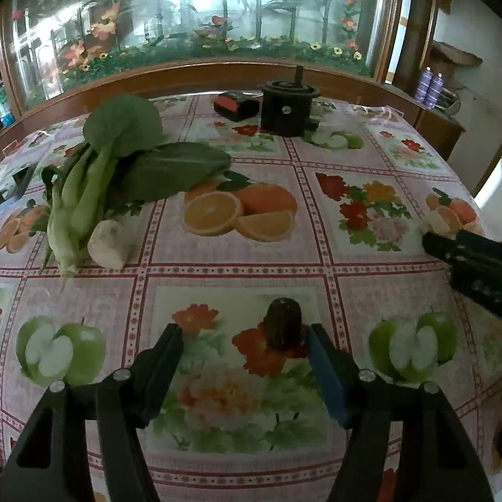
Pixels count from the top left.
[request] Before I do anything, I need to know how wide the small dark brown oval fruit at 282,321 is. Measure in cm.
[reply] 1.9cm wide.
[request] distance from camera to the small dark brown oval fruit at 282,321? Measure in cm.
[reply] It's 11.5cm away.
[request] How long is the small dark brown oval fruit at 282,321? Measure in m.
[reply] Somewhere around 0.027m.
